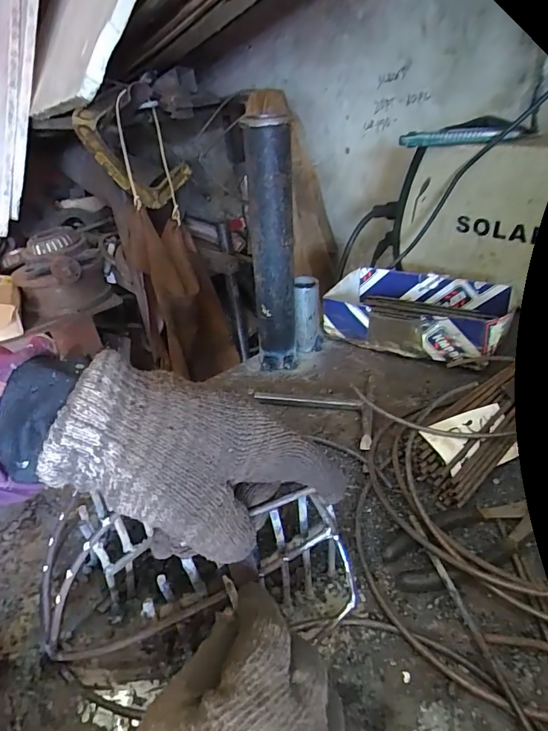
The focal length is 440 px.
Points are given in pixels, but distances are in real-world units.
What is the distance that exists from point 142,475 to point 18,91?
1.41 m

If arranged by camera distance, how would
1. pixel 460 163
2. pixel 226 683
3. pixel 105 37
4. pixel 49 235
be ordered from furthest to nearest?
pixel 49 235, pixel 105 37, pixel 460 163, pixel 226 683

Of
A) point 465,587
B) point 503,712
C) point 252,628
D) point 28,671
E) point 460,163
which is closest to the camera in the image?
point 252,628

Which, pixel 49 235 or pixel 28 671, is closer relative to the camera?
pixel 28 671

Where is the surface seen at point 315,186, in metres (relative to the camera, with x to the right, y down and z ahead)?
(0.106, -0.462, 1.122)

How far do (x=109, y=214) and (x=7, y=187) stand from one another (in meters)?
0.45

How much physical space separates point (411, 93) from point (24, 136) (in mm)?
1058

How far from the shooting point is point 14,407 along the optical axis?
197mm

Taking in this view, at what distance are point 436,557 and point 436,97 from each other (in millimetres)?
890

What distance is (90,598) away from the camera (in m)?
0.34

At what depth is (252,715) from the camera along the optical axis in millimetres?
180

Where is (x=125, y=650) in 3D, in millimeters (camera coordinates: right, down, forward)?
(-103, 198, 308)

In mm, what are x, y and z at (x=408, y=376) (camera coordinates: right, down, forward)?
(171, 13, 562)

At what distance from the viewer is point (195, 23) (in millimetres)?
861

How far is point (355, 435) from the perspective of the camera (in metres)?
0.48

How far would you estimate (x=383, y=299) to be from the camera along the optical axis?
0.70 metres

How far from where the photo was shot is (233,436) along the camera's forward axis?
0.22 metres

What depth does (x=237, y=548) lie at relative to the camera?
0.23 metres

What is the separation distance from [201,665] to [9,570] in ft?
0.76

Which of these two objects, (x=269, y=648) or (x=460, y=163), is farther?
(x=460, y=163)

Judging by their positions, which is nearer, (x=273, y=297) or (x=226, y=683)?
(x=226, y=683)

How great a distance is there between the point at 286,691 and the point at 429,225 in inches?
26.08

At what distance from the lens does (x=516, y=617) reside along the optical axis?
31.6 cm
